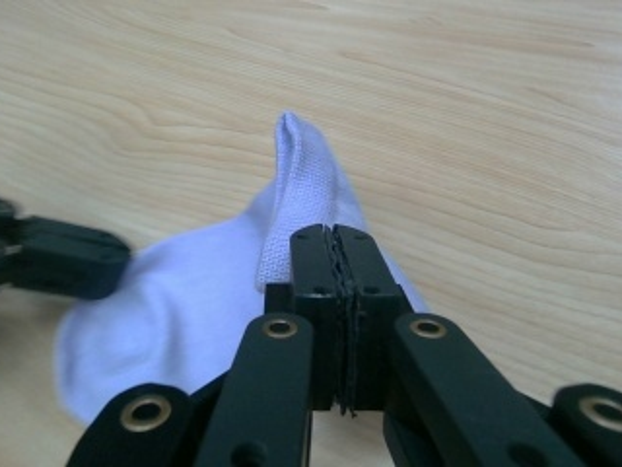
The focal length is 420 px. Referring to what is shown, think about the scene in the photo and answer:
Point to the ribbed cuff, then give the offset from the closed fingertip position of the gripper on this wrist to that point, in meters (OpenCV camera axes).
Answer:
(300, 191), offset (-0.008, -0.022, 0.045)

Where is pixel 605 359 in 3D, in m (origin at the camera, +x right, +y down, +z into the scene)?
(0.101, 0.043, 0.149)

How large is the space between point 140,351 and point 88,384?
0.84 inches

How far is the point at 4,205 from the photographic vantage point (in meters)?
0.152

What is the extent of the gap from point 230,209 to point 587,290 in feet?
0.498

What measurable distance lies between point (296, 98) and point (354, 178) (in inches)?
2.93

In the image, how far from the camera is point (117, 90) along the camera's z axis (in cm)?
26.9

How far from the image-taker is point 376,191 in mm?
201

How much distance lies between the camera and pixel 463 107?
0.768 feet

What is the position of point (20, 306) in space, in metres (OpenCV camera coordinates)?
(-0.125, 0.031, 0.175)

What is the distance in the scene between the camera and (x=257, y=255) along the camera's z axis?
0.589 feet

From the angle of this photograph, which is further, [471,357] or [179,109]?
[179,109]

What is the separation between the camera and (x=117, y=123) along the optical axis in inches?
9.76

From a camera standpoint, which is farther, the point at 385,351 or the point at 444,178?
the point at 444,178

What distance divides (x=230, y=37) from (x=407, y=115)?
5.87 inches

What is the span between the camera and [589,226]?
182mm

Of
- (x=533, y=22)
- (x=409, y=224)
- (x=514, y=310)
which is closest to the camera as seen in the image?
(x=514, y=310)

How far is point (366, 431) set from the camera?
0.139 m
